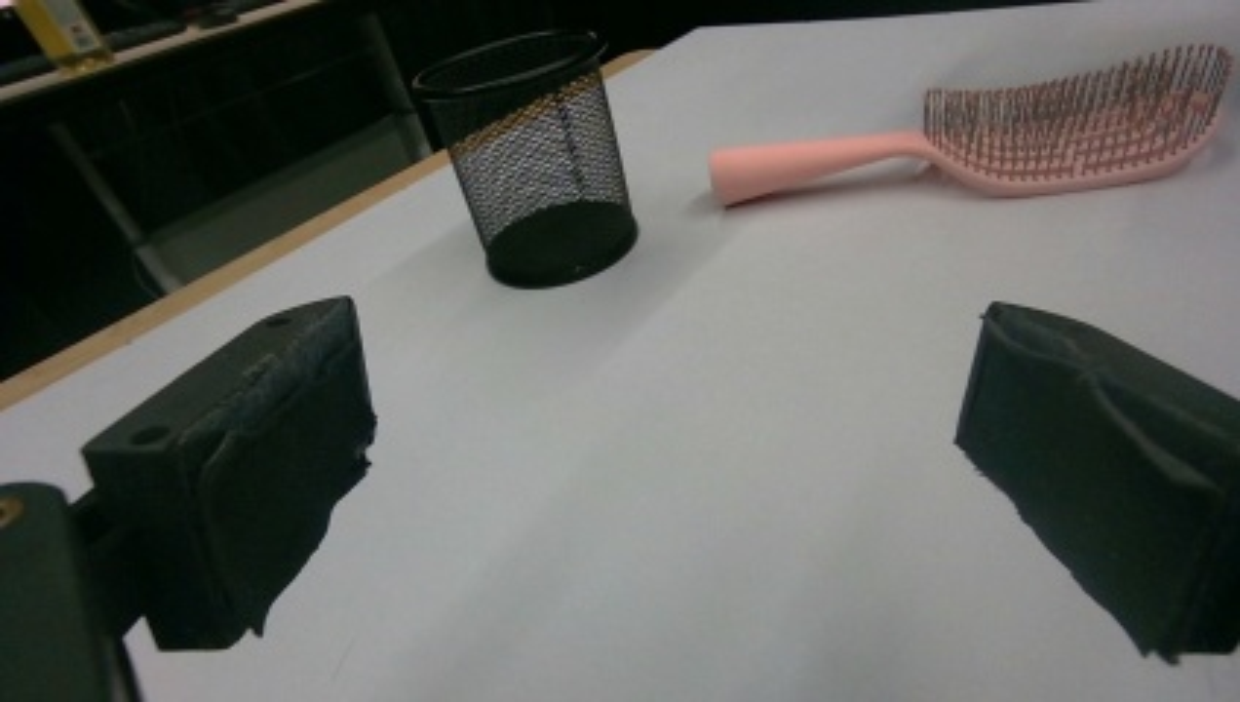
How far does the cup at x=510, y=95 extend at its longest?
Answer: 0.124 meters.
Any idea how wide the cup at x=510, y=95 is?
Answer: 0.077 meters.
Which is the more faraway one, the pink plastic hairbrush at x=1104, y=127 or the cup at x=510, y=95?
Answer: The pink plastic hairbrush.
